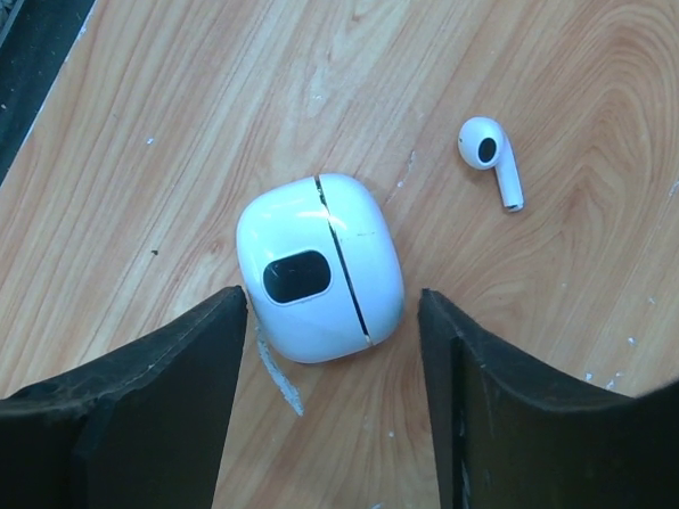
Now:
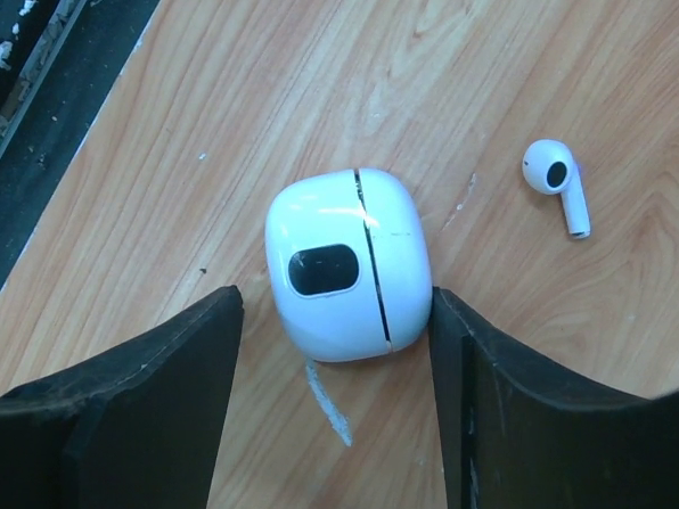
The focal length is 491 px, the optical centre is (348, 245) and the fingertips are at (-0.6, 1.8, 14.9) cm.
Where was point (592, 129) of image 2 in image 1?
[525, 106]
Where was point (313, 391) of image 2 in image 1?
[264, 363]
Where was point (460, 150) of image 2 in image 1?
[400, 129]
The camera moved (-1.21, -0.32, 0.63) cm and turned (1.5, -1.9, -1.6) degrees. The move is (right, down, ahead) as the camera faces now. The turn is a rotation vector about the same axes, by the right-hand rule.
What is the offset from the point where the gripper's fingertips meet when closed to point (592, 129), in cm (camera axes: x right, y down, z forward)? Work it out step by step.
Match in image 1: (525, 106)
Lens distortion: small
With the camera's turn undone = (525, 106) rotated by (-1.5, 1.9, 1.6) degrees = (546, 123)
Disparity in x = 546 - 592 = -46 px
Pixels from centre = 546 - 348 = 198 px
Depth = (focal length × move right - pixels from centre × move ahead) / disparity = (491 × (-1.21) - 198 × 0.63) / (-46) = (-594.11 - 124.74) / (-46) = -718.85 / (-46) = 15.6 cm
Right of the camera = (x - centre x) × depth / focal length = (592 - 348) × 15.6 / 491 = 7.8 cm
Down from the camera = (y - centre y) × depth / focal length = (129 - 245) × 15.6 / 491 = -3.7 cm
From the fingertips = (right, down, depth) - fingertips = (7.8, -3.7, 15.6) - (-0.6, 1.8, 14.9) = (8.4, -5.5, 0.7) cm
Between the fingers? no
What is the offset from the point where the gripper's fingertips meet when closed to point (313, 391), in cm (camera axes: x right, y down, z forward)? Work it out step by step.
Match in image 1: (264, 363)
Lens distortion: small
With the camera's turn undone = (264, 363) rotated by (-1.5, 1.9, 1.6) degrees = (277, 374)
Disparity in x = 277 - 313 = -36 px
Pixels from centre = 277 - 348 = -71 px
Depth = (focal length × move right - pixels from centre × move ahead) / disparity = (491 × (-1.21) - (-71) × 0.63) / (-36) = (-594.11 - (-44.73)) / (-36) = -549.38 / (-36) = 15.3 cm
Right of the camera = (x - centre x) × depth / focal length = (313 - 348) × 15.3 / 491 = -1.1 cm
Down from the camera = (y - centre y) × depth / focal length = (391 - 245) × 15.3 / 491 = 4.5 cm
From the fingertips = (right, down, depth) - fingertips = (-1.1, 4.5, 15.3) - (-0.6, 1.8, 14.9) = (-0.5, 2.7, 0.4) cm
Between the fingers? no
